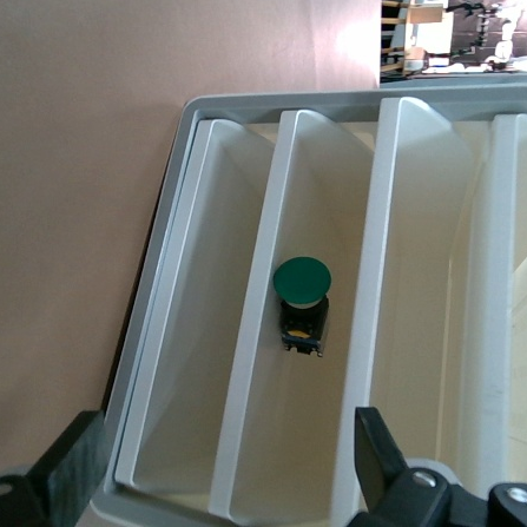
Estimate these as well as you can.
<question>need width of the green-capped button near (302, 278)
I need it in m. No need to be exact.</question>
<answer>0.04</answer>
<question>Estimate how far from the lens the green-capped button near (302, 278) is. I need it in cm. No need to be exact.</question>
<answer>30</answer>
